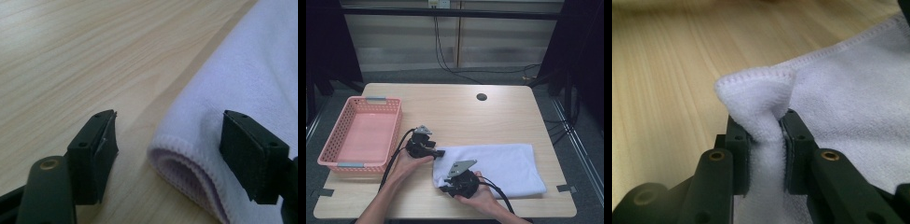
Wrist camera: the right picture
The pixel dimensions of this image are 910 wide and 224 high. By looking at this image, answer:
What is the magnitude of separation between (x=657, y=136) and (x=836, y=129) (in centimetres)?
10.6

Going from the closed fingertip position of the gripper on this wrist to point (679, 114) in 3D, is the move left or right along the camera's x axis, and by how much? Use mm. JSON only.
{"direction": "left", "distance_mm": 53}

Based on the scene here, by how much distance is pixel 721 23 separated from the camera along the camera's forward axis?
0.17 meters

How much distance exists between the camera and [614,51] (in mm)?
164

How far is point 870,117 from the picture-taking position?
11.6 cm

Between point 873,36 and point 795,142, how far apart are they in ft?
0.42

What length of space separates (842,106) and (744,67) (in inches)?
2.82

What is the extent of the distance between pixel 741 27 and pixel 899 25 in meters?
0.12

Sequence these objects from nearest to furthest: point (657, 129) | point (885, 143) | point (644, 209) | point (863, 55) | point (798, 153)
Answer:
point (644, 209) < point (798, 153) < point (885, 143) < point (657, 129) < point (863, 55)

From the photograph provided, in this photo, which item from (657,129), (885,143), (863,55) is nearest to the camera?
(885,143)

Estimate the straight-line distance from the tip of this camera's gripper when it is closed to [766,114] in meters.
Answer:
0.03

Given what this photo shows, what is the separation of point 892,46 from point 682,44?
6.36 inches

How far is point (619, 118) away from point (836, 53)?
0.531ft

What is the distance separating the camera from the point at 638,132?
12.6cm

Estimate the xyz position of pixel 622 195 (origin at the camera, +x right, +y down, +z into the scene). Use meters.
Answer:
(-0.079, 0.048, 0.108)

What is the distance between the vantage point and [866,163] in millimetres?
96

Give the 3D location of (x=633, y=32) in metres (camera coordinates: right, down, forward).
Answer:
(-0.117, -0.073, 0.174)

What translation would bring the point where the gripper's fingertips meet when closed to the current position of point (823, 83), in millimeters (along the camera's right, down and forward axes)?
(39, -24, 14)

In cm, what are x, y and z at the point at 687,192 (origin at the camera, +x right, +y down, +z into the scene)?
(-2.0, 2.2, 5.3)

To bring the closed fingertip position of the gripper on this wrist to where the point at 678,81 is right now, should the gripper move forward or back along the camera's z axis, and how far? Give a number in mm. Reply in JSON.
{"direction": "forward", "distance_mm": 32}

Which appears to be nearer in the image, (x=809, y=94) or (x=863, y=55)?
(x=809, y=94)

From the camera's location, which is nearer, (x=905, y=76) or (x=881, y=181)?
(x=881, y=181)

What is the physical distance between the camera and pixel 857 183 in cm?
5.8

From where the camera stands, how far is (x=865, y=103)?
13.3 cm

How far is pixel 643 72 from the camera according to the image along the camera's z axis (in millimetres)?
150

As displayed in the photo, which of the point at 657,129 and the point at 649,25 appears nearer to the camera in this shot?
the point at 657,129

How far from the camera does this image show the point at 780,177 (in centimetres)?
8.3
